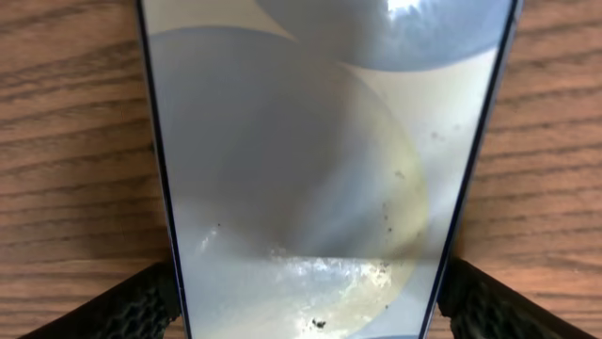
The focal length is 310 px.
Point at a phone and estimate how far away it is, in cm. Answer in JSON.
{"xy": [323, 97], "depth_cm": 7.0}
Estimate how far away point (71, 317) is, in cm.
5.9
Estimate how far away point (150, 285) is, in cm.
7.7
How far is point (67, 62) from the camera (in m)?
0.07
